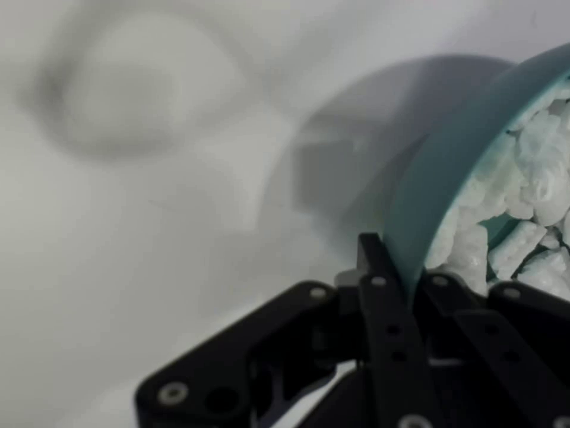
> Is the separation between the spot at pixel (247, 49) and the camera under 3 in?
no
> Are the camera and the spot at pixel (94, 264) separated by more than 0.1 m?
yes
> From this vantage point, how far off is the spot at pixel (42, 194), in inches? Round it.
7 in
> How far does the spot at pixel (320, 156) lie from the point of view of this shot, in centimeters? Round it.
20 cm
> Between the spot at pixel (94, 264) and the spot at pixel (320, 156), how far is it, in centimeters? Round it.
11 cm
